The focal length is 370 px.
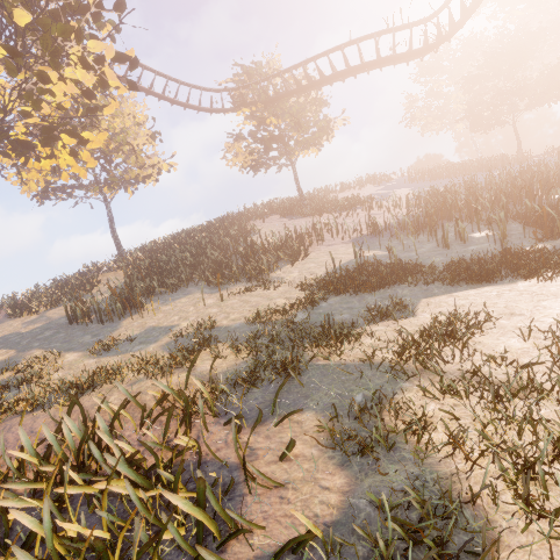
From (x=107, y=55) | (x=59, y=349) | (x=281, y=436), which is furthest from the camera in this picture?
(x=59, y=349)

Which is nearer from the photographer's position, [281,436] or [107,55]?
[281,436]

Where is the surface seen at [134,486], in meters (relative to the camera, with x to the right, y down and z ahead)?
(-1.65, 2.33, 4.09)

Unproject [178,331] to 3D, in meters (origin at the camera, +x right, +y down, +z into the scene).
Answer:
(-2.90, 1.48, 10.36)

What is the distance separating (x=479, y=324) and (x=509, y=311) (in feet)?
3.87

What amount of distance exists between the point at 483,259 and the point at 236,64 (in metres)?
26.1

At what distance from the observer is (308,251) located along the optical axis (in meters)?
17.9

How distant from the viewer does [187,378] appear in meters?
7.13

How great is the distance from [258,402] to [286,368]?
3.06 feet

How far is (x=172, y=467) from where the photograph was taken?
15.6ft

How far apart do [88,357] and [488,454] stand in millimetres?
10195

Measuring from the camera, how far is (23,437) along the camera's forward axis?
15.7 feet

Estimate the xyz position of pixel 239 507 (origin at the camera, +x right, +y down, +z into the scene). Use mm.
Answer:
(-429, 2378, 3855)

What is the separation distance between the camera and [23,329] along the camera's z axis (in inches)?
655

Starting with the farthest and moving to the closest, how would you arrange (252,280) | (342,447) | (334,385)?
(252,280), (334,385), (342,447)

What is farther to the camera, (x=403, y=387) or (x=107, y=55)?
(x=107, y=55)

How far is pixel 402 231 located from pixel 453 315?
1080cm

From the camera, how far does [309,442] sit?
15.6 feet

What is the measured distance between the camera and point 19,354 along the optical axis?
12.5 metres

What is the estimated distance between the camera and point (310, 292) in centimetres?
1192

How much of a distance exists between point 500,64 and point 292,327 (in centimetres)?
4050

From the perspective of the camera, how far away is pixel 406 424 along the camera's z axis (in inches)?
177
